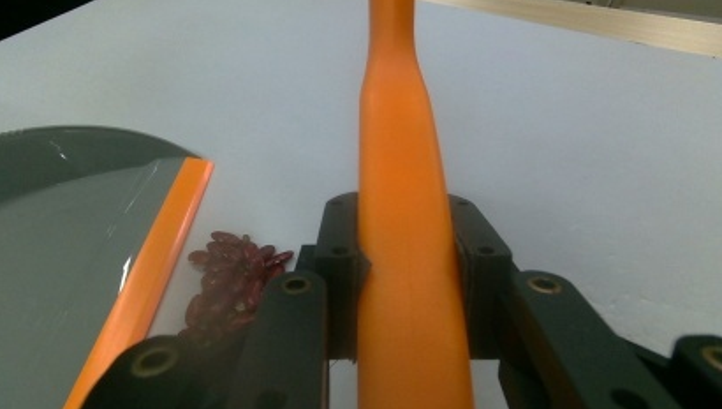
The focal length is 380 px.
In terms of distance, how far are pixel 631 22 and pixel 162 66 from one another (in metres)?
0.423

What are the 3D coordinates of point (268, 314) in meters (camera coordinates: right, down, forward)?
(-0.015, 0.018, 0.064)

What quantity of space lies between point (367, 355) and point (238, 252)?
13.4 centimetres

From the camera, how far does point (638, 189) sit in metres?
0.202

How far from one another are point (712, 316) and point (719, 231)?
0.160 ft

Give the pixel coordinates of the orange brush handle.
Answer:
(404, 210)

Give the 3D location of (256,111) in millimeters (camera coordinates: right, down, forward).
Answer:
(-75, -67, 275)

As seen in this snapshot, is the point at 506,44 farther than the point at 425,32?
No

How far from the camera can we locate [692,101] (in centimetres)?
24.2

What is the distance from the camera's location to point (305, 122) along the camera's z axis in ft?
0.859

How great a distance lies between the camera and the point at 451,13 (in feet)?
1.134

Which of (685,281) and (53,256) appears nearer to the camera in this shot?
(685,281)

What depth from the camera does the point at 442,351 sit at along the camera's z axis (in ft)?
0.238

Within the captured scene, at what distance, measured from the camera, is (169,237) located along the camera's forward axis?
0.668 ft

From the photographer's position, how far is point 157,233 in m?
0.207

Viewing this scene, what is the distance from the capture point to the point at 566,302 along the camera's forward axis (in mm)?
65

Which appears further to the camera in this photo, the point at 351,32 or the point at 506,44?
the point at 351,32

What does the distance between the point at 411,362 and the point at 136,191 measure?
0.219 meters
